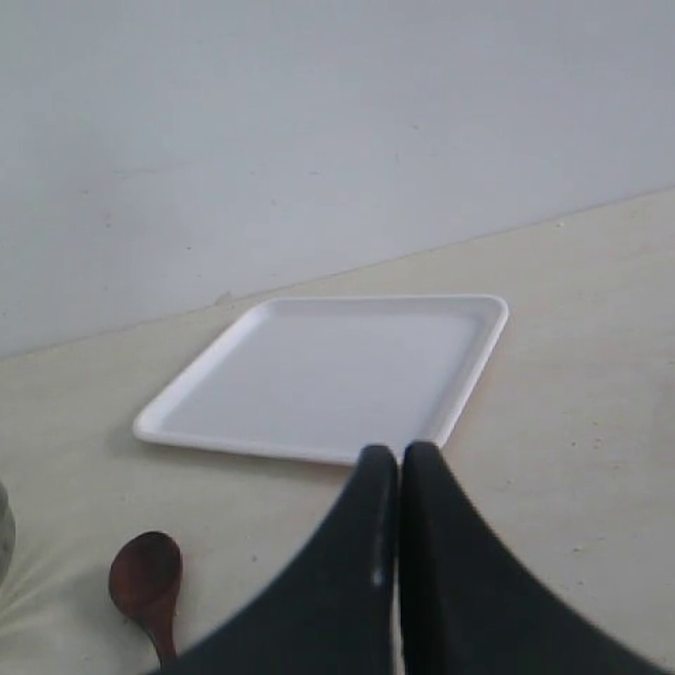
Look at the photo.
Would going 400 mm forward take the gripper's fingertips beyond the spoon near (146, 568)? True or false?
True
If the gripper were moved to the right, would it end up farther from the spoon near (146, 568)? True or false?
True
